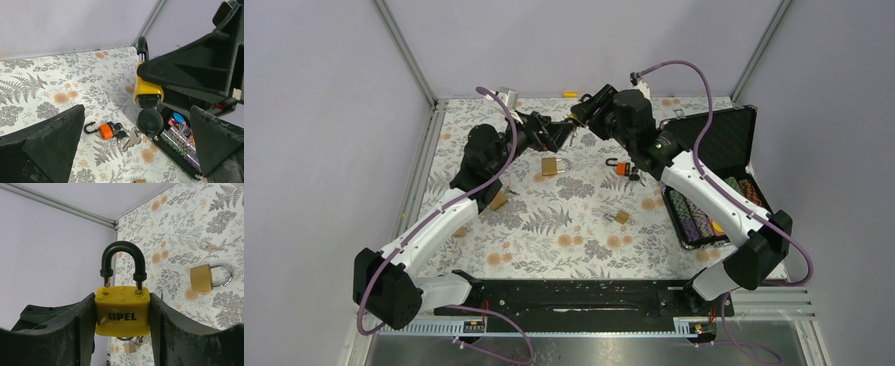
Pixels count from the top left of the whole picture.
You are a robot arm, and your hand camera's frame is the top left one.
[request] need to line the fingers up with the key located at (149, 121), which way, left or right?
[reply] Right
